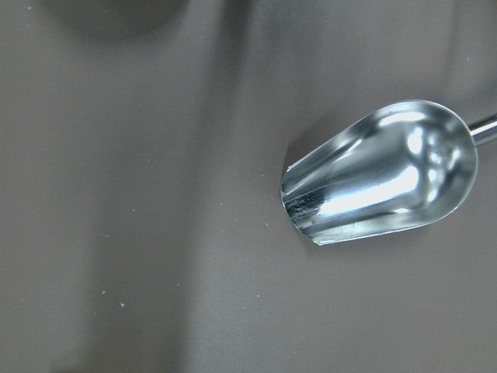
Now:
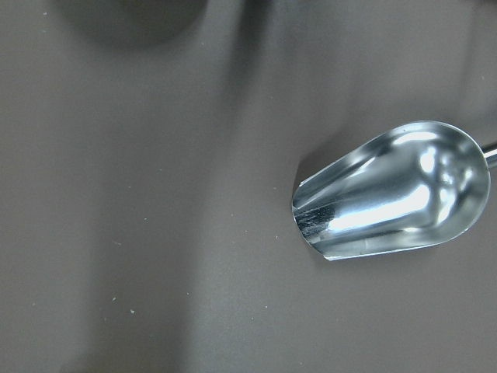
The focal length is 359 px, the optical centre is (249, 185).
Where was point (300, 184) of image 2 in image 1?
[288, 169]
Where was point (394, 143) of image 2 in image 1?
[381, 124]
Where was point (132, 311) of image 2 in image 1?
[122, 305]
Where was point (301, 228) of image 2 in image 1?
[291, 214]
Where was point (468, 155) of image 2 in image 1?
[455, 134]
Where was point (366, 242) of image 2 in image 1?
[356, 226]
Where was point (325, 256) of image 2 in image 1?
[315, 241]
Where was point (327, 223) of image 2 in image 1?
[316, 208]
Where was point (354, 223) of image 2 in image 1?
[344, 207]
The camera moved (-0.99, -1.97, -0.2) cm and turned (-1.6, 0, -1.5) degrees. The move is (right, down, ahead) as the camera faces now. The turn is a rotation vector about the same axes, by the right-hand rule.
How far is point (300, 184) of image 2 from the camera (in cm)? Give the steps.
Match in image 1: (288, 169)
Lens distortion: small
With the camera's turn undone = (288, 169) rotated by (1.6, 0, 1.5) degrees = (289, 160)
Shift in y = 160 - 184 = -24 px
Pixels from centre = 160 - 185 = -25 px
Depth = (focal length * move down - pixels from centre * move ahead) / shift = (359 * (-1.97) - (-25) * (-0.2)) / (-24) = (-707.23 - 5) / (-24) = -712.23 / (-24) = 29.7 cm
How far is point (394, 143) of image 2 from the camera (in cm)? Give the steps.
Match in image 1: (381, 124)
Lens distortion: small
With the camera's turn undone = (381, 124) rotated by (1.6, 0, 1.5) degrees = (383, 117)
Shift in y = 117 - 143 = -26 px
Pixels from centre = 117 - 185 = -68 px
Depth = (focal length * move down - pixels from centre * move ahead) / shift = (359 * (-1.97) - (-68) * (-0.2)) / (-26) = (-707.23 - 13.6) / (-26) = -720.83 / (-26) = 27.7 cm
